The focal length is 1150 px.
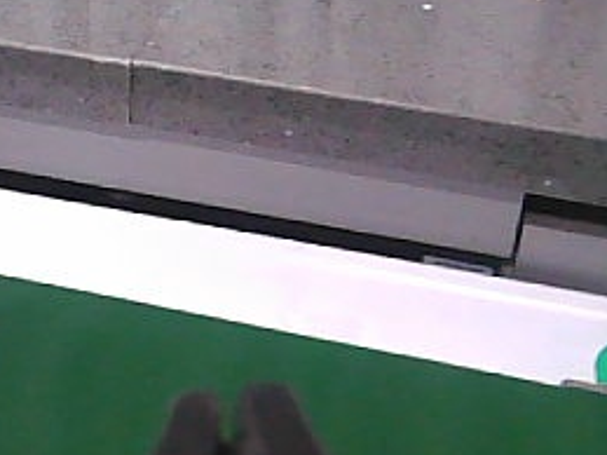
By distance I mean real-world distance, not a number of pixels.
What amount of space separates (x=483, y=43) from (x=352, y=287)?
0.183m

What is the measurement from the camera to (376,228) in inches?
25.93

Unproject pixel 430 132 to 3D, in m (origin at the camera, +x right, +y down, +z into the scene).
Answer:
(0.067, -0.050, 0.614)

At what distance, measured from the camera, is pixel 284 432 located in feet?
0.336

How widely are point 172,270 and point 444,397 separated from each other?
22.5 centimetres

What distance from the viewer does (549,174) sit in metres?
0.616

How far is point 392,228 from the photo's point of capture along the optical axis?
0.657 metres

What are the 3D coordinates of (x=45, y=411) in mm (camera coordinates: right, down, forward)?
(-91, 65, 406)

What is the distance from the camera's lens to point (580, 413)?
1.442ft

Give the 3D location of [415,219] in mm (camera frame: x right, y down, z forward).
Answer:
(63, -5, 651)

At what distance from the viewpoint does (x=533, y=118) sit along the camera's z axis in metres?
0.615

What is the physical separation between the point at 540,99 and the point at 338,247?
0.140 m

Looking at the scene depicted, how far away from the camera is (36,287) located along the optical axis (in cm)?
46.8

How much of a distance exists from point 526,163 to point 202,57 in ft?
0.607

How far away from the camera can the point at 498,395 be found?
0.443m

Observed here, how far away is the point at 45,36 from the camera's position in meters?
0.643

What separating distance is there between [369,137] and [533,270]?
124mm

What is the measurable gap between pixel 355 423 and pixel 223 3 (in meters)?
0.373

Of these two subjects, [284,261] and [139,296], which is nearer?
[139,296]
